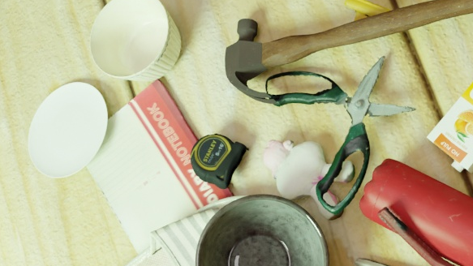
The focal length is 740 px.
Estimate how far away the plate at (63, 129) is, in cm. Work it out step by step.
Opposite edges: (67, 83), (67, 176)
Physical size across the view ≈ 12.6 cm
Size in pixels = 176 - 83 = 93 px
Depth = focal length · physical size / size in pixels = 740 · 12.6 / 93 = 100.3 cm
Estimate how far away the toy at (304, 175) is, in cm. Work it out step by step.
Opposite edges: (263, 160), (354, 173)
Physical size across the view ≈ 11.0 cm
Size in pixels = √((354 - 263)² + (173 - 160)²) = 92 px
Depth = focal length · physical size / size in pixels = 740 · 11.0 / 92 = 88.5 cm
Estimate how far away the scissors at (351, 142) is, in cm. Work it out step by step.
Opposite edges: (274, 74), (340, 216)
Physical size across the view ≈ 18.3 cm
Size in pixels = √((340 - 274)² + (216 - 74)²) = 157 px
Depth = focal length · physical size / size in pixels = 740 · 18.3 / 157 = 86.3 cm
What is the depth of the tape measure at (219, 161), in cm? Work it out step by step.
Opposite edges: (225, 136), (204, 181)
Physical size across the view ≈ 6.1 cm
Size in pixels = √((225 - 204)² + (181 - 136)²) = 50 px
Depth = focal length · physical size / size in pixels = 740 · 6.1 / 50 = 90.3 cm
